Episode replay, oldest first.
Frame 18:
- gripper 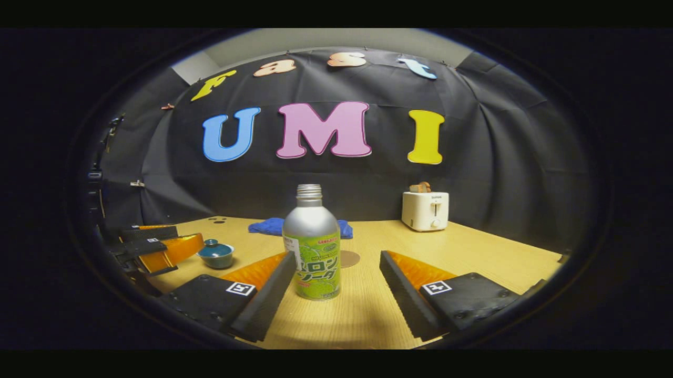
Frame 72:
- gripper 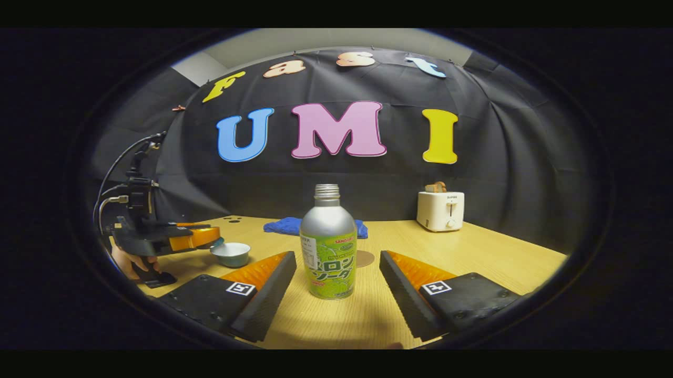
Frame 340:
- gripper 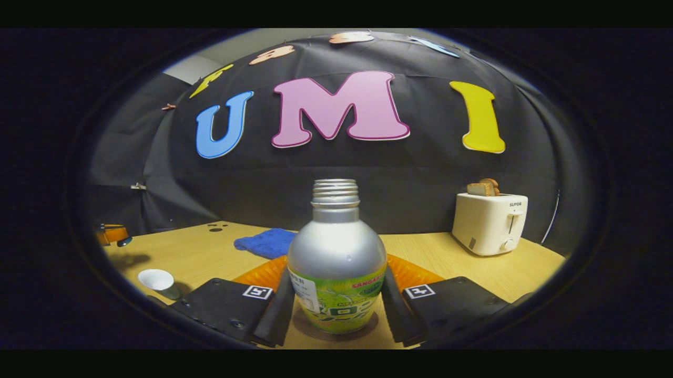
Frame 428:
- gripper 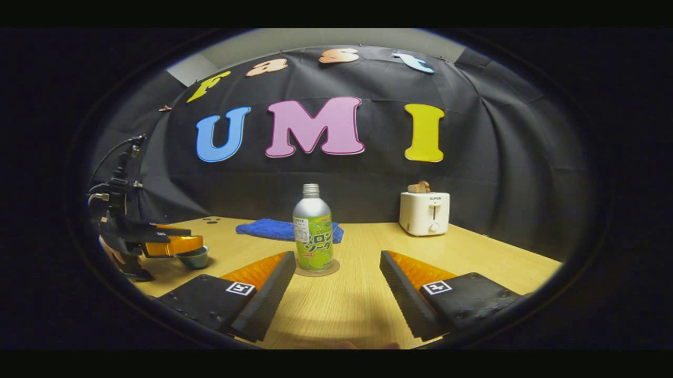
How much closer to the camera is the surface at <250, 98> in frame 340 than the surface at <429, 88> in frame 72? 11.7 cm
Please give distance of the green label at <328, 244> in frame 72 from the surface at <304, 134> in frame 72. 56.6 cm
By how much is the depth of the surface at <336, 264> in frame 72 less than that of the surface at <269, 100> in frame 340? 23.4 cm
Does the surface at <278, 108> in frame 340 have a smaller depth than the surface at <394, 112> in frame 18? yep
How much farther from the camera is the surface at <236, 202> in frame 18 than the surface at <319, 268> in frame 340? 57.8 cm
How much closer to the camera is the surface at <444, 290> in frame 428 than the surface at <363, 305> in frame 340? 2.9 cm
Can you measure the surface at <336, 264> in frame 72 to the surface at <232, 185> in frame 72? 70.1 cm
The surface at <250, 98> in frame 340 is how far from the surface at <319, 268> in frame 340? 60.4 cm
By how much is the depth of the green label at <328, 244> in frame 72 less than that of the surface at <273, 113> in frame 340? 24.8 cm
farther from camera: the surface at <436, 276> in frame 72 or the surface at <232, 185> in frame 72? the surface at <232, 185> in frame 72
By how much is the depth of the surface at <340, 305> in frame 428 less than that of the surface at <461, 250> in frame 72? 13.8 cm
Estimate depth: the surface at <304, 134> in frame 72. 61.5 cm
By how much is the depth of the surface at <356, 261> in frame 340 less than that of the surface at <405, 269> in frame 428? 2.5 cm
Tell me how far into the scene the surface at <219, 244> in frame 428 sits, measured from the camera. 37.2 cm
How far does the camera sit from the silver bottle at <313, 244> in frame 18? 17.0 cm
